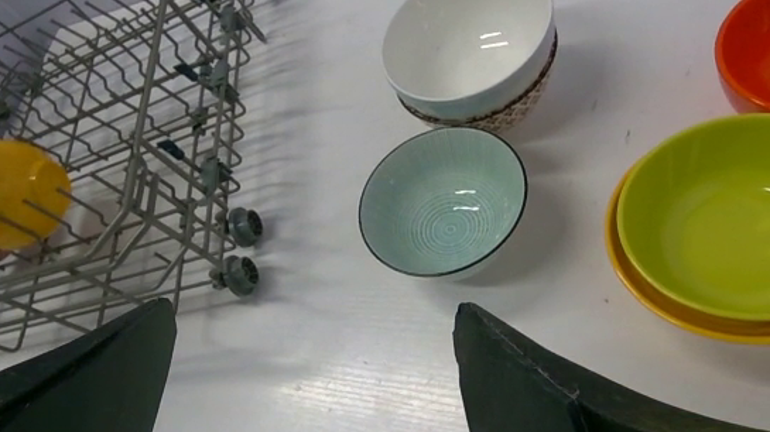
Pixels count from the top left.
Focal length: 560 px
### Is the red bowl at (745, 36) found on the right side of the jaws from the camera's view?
yes

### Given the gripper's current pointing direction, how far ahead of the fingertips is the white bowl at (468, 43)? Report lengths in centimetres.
About 29.3 cm, forward only.

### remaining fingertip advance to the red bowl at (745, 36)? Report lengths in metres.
0.223 m or so.

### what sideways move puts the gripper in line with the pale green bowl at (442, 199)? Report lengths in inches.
It's 3.2 in right.

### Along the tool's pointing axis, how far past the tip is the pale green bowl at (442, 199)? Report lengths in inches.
Still 7.5 in.

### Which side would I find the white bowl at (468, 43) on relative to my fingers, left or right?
Right, as far as I can tell.

